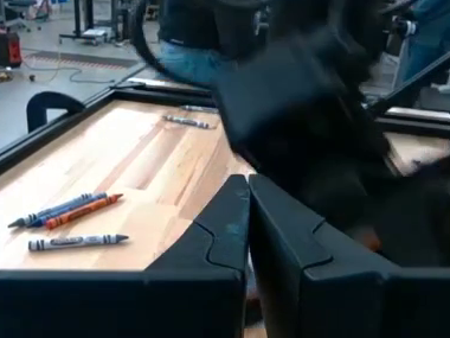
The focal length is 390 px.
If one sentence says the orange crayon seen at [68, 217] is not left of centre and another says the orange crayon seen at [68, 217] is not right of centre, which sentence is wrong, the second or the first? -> the first
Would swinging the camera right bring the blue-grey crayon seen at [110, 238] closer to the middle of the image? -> no
